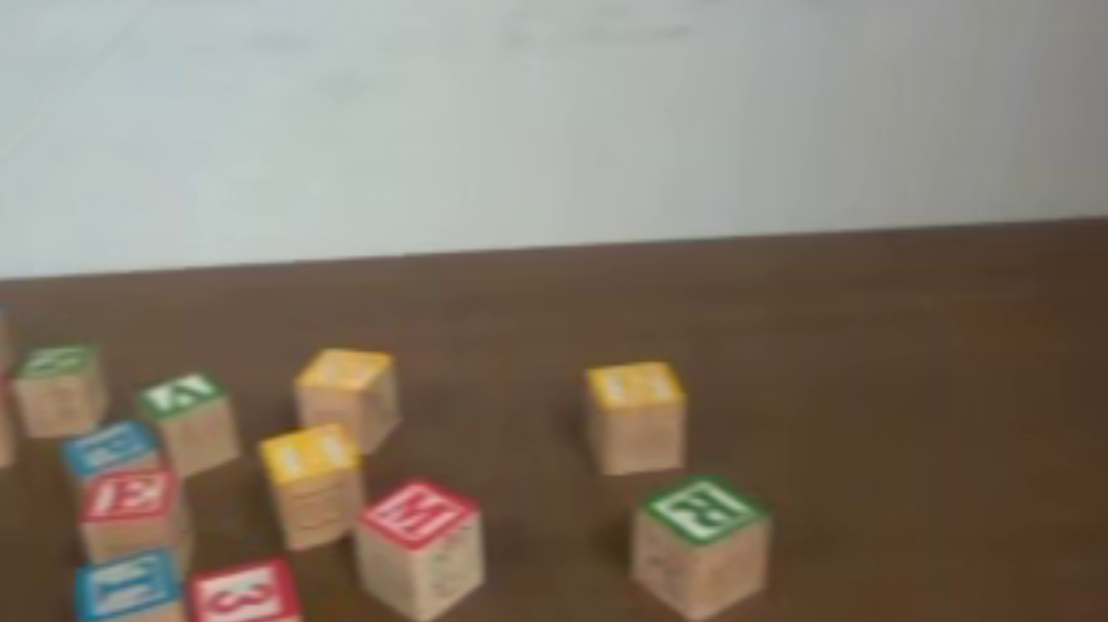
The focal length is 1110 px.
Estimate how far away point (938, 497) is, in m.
0.396
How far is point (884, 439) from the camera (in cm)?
43.1
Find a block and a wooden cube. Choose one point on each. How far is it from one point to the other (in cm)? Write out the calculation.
Block: at (695, 528), depth: about 34.5 cm
Wooden cube: at (422, 562), depth: about 35.3 cm
Difference across the image: about 8.6 cm
Depth difference = 35.3 - 34.5 = 0.8 cm
Straight-line distance = sqrt(difference across the image^2 + depth difference^2) = sqrt(8.6^2 + 0.8^2) = 8.6 cm
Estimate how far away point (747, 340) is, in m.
0.511
